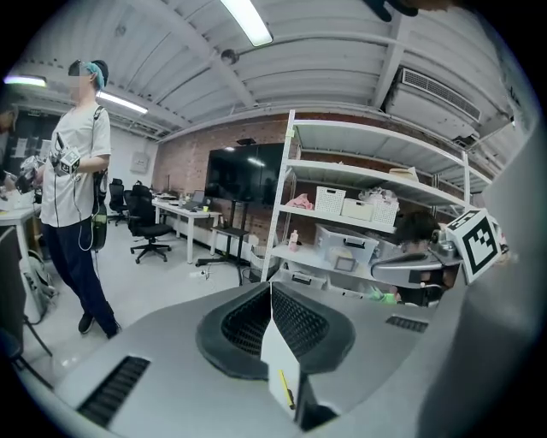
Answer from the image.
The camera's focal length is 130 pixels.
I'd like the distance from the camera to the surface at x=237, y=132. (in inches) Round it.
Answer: 82 inches.
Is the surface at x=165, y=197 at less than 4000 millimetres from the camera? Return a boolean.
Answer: True
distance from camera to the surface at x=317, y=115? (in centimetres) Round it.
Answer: 156 centimetres.
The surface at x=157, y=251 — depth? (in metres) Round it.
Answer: 1.56 metres.
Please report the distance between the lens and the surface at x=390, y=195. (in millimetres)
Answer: 908 millimetres.
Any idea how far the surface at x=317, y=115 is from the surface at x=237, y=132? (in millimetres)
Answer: 1418 millimetres.
